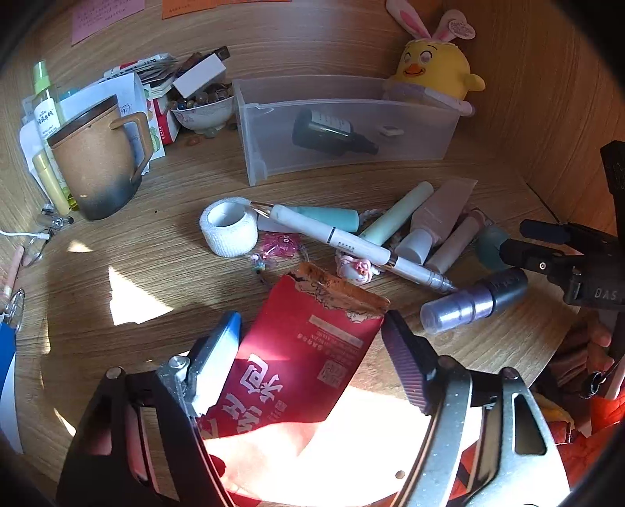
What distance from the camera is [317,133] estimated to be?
19.8 cm

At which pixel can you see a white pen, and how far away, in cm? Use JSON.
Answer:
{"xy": [351, 242], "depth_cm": 13.7}

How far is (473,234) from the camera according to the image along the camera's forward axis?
16.0 cm

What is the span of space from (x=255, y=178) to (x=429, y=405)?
0.701 ft

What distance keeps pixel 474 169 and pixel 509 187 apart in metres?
0.065

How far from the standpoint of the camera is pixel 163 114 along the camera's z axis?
23.6cm

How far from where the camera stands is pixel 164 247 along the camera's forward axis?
163mm

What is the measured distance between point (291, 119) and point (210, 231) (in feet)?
0.374

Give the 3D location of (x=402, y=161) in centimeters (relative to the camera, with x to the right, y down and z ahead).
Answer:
(10.7, -10.8, 25.7)

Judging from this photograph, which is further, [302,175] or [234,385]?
[302,175]

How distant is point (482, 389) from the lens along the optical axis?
56 millimetres

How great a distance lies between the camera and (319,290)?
4.30 inches

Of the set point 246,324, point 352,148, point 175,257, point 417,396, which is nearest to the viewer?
point 417,396

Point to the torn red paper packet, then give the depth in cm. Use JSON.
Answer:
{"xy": [304, 350], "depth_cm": 9.7}

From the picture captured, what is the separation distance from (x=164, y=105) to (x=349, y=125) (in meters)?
0.253

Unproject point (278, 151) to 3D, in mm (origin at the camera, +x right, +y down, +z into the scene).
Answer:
(-30, -90, 200)

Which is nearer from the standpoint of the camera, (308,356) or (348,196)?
(308,356)

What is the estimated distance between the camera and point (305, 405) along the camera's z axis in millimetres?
87

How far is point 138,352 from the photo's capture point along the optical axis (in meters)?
0.110
